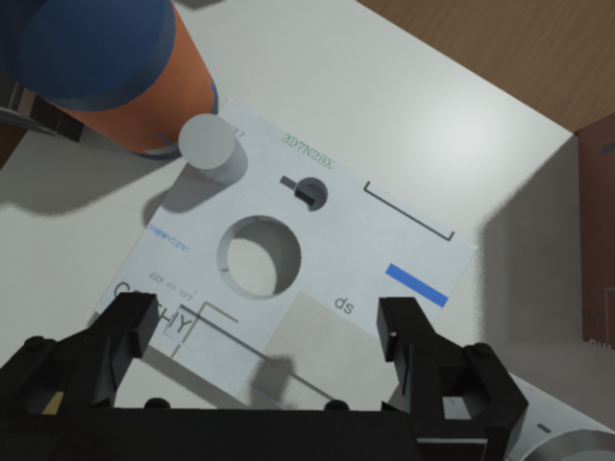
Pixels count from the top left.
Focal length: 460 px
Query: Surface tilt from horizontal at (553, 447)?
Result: 45 deg
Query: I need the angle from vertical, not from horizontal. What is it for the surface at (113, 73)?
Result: 34 deg
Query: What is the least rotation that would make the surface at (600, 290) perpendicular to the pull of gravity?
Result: 90 deg
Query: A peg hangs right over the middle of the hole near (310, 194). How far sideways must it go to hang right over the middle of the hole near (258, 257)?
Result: 4.2 cm
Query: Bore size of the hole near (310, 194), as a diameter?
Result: 1.8 cm
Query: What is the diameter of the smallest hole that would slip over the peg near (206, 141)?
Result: 2.4 cm
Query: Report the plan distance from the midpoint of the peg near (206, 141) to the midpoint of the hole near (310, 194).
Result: 4.7 cm
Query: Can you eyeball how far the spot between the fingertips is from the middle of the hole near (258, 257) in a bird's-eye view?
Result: 2.1 cm
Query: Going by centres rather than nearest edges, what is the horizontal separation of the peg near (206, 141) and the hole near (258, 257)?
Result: 5.2 cm
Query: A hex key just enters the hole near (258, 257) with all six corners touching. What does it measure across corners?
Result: 4.4 cm
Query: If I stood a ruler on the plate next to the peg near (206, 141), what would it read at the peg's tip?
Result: 4.4 cm
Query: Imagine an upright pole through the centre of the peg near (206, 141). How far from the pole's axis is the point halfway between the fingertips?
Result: 7.2 cm
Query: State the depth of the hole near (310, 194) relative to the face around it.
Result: 2.2 cm
